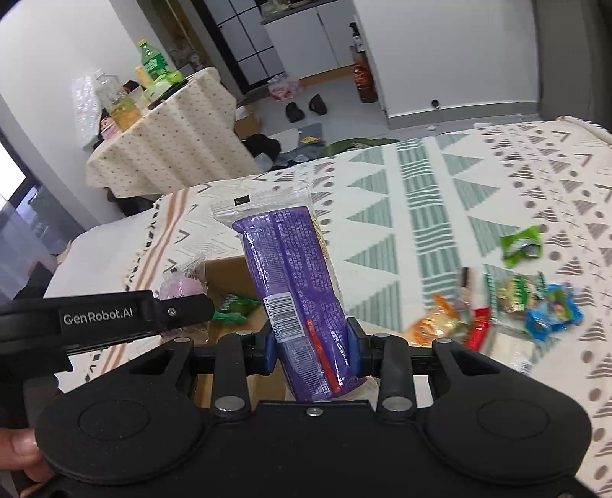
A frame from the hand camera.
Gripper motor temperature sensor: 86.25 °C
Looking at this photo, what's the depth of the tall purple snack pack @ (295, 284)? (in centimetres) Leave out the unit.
12.6
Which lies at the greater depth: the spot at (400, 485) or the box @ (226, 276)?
box @ (226, 276)
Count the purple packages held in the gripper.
There is one purple package in the gripper.
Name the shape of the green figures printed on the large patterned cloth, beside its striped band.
They are triangles.
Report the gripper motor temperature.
The gripper motor temperature is 86.25 °C.
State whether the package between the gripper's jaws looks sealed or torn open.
It looks sealed.
